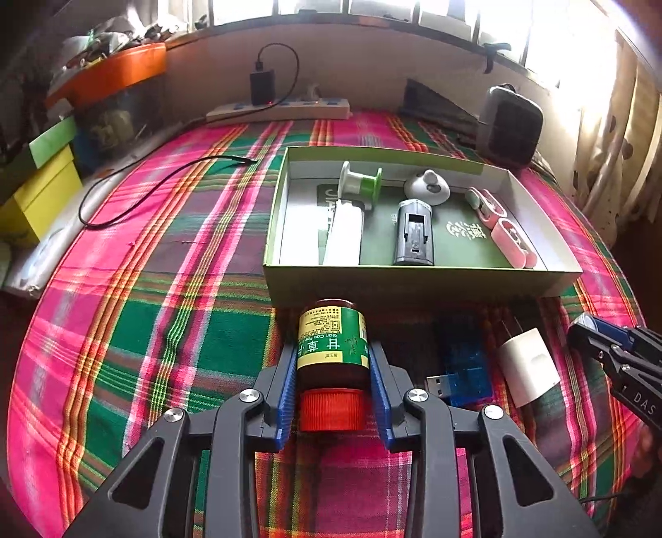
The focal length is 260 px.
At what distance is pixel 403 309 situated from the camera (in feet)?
0.480

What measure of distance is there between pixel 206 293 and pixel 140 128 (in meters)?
0.480

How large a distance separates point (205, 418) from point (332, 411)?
0.046 m

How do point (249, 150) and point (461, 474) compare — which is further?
point (249, 150)

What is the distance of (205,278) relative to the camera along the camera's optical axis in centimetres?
15.5

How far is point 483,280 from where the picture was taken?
0.419ft

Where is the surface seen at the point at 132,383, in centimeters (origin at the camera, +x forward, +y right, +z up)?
(10.7, -11.5, -5.9)

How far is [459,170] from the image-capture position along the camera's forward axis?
0.220 meters

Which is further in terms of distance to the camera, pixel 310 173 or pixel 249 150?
pixel 249 150

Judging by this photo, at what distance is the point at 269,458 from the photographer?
94 millimetres

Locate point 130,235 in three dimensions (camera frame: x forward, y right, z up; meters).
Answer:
(0.181, -0.187, 0.043)

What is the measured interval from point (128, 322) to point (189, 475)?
0.126m

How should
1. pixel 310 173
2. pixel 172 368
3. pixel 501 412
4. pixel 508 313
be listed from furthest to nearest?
1. pixel 310 173
2. pixel 508 313
3. pixel 172 368
4. pixel 501 412

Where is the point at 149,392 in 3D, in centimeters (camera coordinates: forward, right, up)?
(10.6, -10.0, -6.1)

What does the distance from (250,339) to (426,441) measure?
103 millimetres

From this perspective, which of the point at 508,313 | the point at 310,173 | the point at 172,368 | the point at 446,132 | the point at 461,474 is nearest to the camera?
the point at 461,474

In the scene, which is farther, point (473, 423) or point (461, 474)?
point (461, 474)

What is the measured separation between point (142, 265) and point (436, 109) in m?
0.549

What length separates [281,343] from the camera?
0.430 ft

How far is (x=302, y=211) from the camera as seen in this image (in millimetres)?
197

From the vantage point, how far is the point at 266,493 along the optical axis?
8.3cm

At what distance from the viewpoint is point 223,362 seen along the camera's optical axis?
122 mm

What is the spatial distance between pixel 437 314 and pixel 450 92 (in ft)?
1.724
